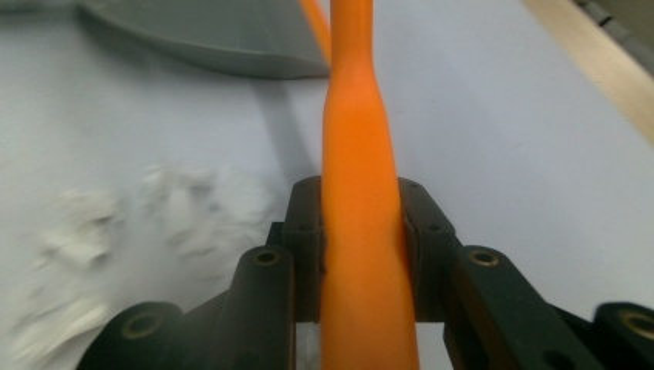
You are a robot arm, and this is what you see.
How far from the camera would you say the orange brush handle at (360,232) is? Around 83 millimeters.
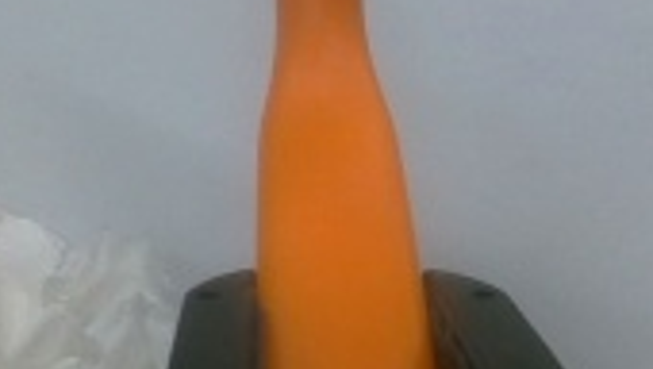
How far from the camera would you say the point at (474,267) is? Around 198 millimeters.
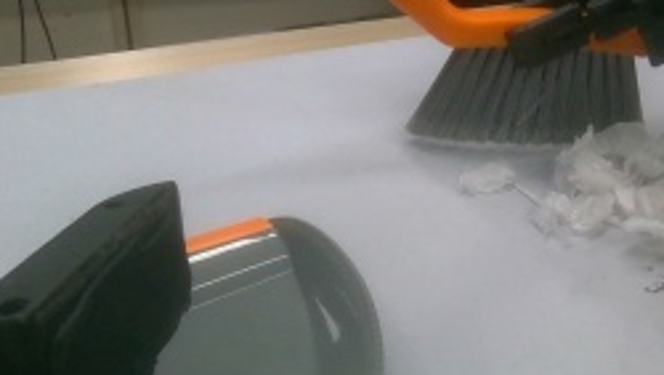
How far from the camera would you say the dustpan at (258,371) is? Around 203 millimeters.
